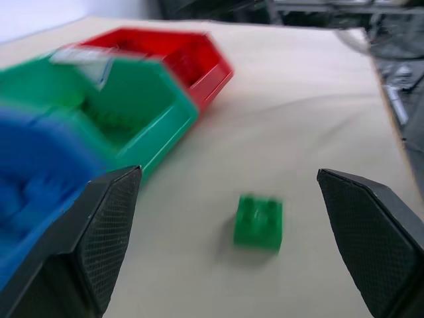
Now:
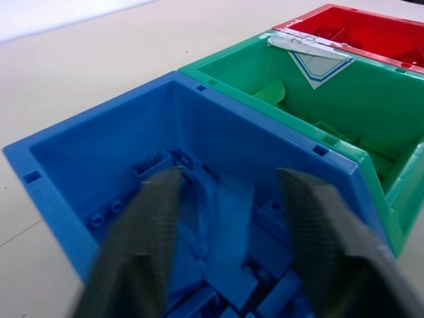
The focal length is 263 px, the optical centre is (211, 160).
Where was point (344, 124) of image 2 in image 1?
[131, 112]
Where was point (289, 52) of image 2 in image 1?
[71, 66]
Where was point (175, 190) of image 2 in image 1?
on the gripper
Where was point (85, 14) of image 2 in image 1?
out of view
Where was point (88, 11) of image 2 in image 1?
out of view
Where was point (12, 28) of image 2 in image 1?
out of view
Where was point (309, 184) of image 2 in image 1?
on the gripper
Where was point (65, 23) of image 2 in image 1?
out of view
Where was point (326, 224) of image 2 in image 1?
on the gripper
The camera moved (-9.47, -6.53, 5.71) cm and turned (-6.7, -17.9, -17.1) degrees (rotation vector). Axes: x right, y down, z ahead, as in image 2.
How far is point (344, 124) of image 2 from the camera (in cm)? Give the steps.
Same point in image 1: (131, 112)
Lens distortion: small
With the camera's turn undone = (131, 112) rotated by (6.7, 17.9, 17.1) degrees = (235, 72)
Disparity in x = 235 − 344 = -109 px
Pixels from centre = 235 − 211 = 24 px
Depth = (focal length × move right − pixels from centre × move ahead) ÷ disparity = (263 × (-9.47) − 24 × 5.71) ÷ (-109) = (-2490.61 − 137.04) ÷ (-109) = -2627.65 ÷ (-109) = 24.1 cm
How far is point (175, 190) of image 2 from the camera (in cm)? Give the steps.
Same point in image 1: it moves with the camera, so can't triangulate
Depth by eye ≈ 9.1 cm
